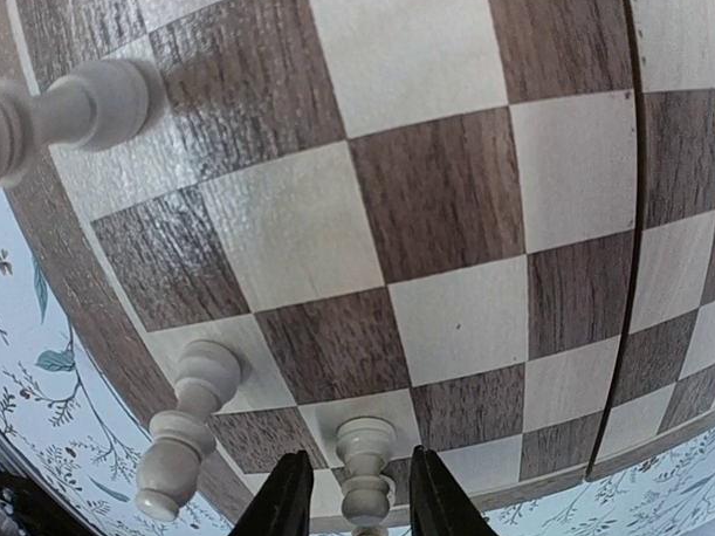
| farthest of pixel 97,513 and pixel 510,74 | pixel 97,513 |
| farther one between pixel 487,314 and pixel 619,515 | pixel 619,515 |
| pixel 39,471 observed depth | 0.180 m |
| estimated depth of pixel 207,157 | 0.069 m |
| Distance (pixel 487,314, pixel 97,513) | 0.287 m |
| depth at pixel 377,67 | 0.061 m |
